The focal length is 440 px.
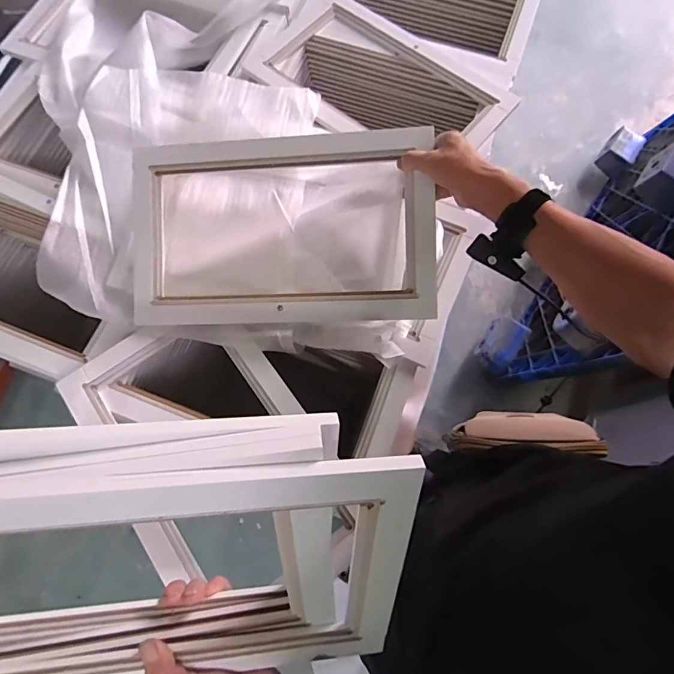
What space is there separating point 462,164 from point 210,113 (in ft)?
1.532

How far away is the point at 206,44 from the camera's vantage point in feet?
2.724

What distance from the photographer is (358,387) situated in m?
0.936

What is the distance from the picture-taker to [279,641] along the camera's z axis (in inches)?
16.10

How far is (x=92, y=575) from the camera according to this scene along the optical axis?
4.571 ft

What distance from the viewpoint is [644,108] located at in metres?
2.125

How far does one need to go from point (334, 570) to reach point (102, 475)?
0.703 feet

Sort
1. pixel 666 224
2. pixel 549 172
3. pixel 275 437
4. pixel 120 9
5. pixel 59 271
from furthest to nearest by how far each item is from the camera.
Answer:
pixel 549 172, pixel 666 224, pixel 120 9, pixel 59 271, pixel 275 437

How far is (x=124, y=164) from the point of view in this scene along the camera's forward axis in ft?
2.273

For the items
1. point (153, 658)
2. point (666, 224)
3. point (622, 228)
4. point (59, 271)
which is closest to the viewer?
point (153, 658)

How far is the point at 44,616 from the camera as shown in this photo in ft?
1.316

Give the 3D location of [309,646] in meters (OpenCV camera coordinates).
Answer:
(-0.026, 0.290, 0.411)

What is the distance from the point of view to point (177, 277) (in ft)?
2.069

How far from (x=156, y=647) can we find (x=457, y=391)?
1352 mm

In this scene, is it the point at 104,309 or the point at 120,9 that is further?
the point at 120,9

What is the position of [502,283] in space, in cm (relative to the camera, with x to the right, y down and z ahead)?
(63.6, -20.7, 168.7)

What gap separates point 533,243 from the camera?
47.9 cm

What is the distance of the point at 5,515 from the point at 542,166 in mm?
2193

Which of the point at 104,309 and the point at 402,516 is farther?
the point at 104,309

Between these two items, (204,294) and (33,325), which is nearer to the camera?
(204,294)

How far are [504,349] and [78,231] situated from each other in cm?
127.8

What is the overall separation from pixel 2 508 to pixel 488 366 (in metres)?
1.404

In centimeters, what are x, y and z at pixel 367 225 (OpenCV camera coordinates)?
(4.5, -16.2, 63.3)
